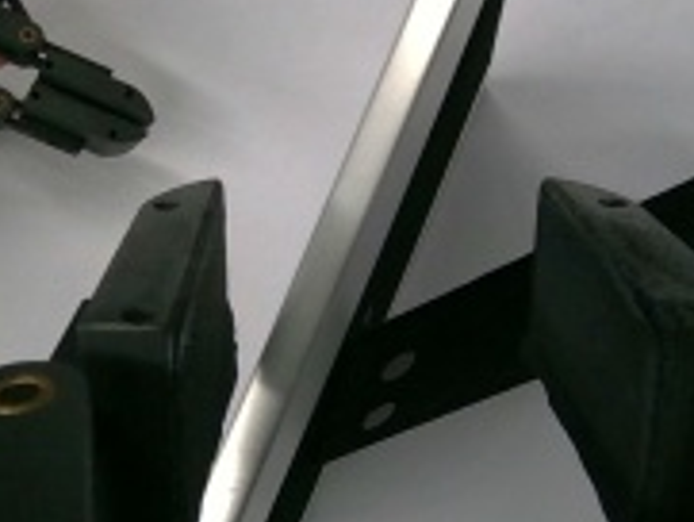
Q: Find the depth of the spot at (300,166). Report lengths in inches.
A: Around 11.5 in.
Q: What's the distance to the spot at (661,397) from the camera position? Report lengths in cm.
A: Looks like 7.2 cm.
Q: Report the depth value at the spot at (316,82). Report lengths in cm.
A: It's roughly 29.6 cm from the lens.
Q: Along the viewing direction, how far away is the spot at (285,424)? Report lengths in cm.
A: About 10.7 cm from the camera.
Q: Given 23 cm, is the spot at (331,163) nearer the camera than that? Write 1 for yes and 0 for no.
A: 0
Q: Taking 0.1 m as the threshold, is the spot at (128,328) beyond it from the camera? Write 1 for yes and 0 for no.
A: 0
